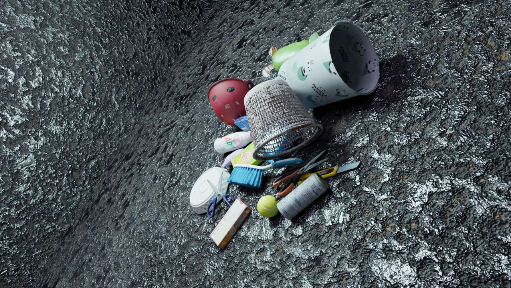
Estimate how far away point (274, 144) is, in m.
1.225
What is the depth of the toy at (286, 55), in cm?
137.6
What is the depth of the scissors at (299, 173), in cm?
109.3
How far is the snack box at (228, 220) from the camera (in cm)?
120.4
